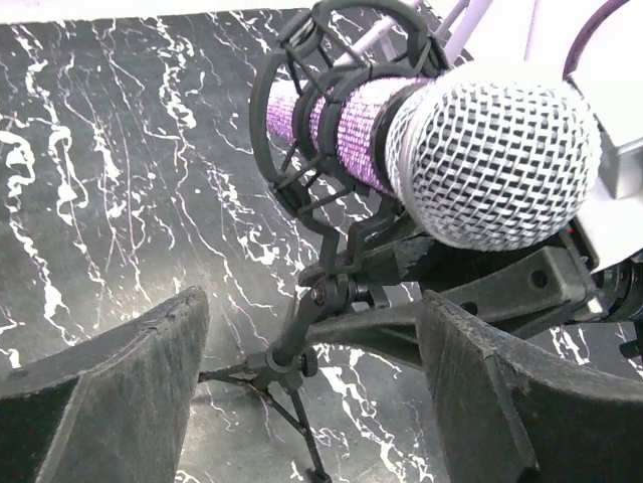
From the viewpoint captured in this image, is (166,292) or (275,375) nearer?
(275,375)

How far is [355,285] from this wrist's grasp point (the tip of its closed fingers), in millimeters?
79

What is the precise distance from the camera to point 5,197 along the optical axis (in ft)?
1.27

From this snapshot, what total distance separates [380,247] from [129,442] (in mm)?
156

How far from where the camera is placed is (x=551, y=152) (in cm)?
11.5

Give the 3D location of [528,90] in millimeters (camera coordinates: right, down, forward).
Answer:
(56, -41, 117)

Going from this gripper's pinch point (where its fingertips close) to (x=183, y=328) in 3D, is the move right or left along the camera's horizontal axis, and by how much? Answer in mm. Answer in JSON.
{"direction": "left", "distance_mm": 35}

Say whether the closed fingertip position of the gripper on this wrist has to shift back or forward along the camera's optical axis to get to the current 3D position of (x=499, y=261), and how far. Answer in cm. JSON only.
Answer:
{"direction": "forward", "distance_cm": 5.1}

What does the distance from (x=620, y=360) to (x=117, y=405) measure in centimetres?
58.6

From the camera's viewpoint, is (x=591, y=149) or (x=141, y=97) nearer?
(x=591, y=149)

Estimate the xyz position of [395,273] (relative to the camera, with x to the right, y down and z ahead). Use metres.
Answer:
(0.038, 0.016, 0.223)

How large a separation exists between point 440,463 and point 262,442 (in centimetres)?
16.1

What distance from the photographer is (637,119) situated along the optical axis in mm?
143

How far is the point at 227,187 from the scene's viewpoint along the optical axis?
466mm

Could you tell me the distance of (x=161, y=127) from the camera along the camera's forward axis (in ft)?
1.58

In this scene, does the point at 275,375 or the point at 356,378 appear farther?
the point at 356,378

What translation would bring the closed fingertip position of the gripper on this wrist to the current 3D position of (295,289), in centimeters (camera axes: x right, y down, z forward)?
(-2.1, 2.8, 27.9)

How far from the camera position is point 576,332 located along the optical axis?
508mm

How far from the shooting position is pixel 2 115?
43.0 cm

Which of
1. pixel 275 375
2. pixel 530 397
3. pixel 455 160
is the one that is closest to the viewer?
pixel 530 397

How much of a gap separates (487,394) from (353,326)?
0.406 ft

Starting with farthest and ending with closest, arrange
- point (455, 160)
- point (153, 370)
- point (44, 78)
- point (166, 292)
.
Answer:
point (44, 78) > point (166, 292) > point (455, 160) > point (153, 370)

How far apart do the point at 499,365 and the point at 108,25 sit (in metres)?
0.62

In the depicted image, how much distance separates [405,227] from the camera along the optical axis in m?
0.22

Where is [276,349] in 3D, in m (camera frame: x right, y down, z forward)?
(-0.029, 0.071, 0.284)

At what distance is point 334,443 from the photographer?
0.36 meters

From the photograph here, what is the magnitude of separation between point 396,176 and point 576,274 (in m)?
0.08
